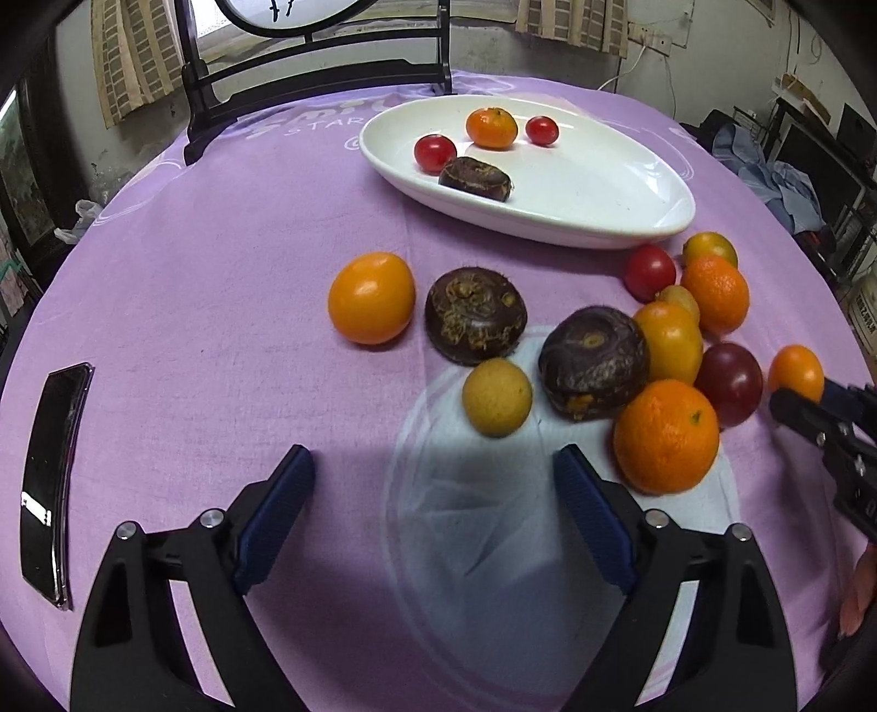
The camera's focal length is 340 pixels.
Would you mind estimating how wide the small yellow fruit is?
A. 0.3 in
B. 0.5 in
C. 1.0 in
C. 1.0 in
Tell me how far it is between the white oval plate near (603,227) and the small mandarin near (491,126).
A. 2.5 in
B. 6.1 in
C. 1.6 in
D. 3.9 in
B. 6.1 in
What's the depth to the white oval plate?
A. 5.3 in
B. 3.4 in
A. 5.3 in
